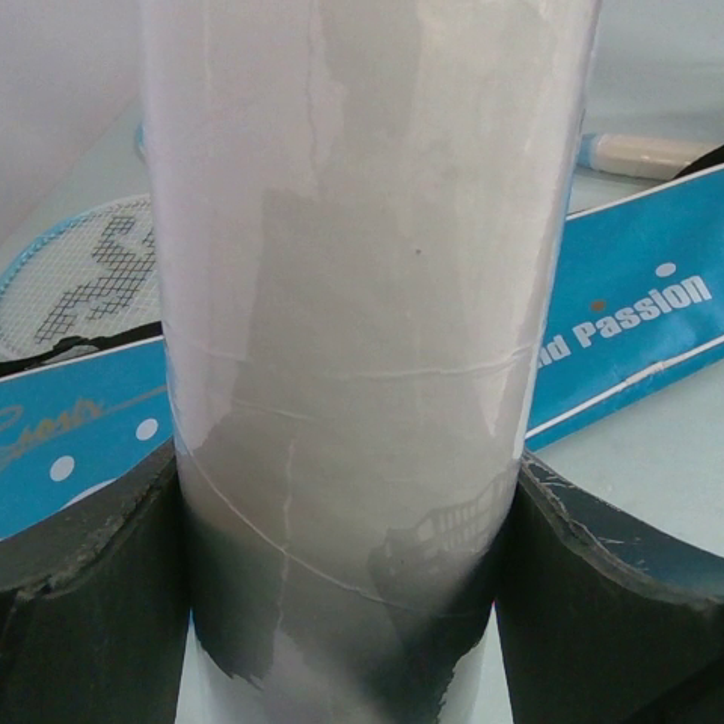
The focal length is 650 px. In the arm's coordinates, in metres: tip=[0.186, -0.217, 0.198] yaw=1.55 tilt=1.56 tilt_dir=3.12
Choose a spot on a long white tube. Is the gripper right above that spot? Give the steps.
Long white tube: pixel (365, 302)
Going straight down, the gripper lands at: (484, 654)
Offset right in the image: about 0.025 m (as if seen from straight overhead; perspective puts the point's pixel left of the landing spot)
Offset up in the image: about -0.026 m (as if seen from straight overhead; perspective puts the point's pixel above the landing spot)
Image right, in the arm's axes = (cos(yaw), sin(yaw)) = (cos(1.55), sin(1.55)) = (0.021, 1.000)
Image up, in the arm's axes = (-sin(yaw), cos(yaw)) = (-1.000, 0.021)
Move = offset right * image right + offset up * image up = 0.025 * (0.021, 1.000) + (-0.026) * (-1.000, 0.021) = (0.027, 0.024) m
Goal = tip + move = (0.186, -0.217) + (0.027, 0.024) = (0.213, -0.193) m
Length of the move = sqrt(0.027^2 + 0.024^2) = 0.036 m
Lined up (within 0.02 m)? 0.036 >= 0.02, so no
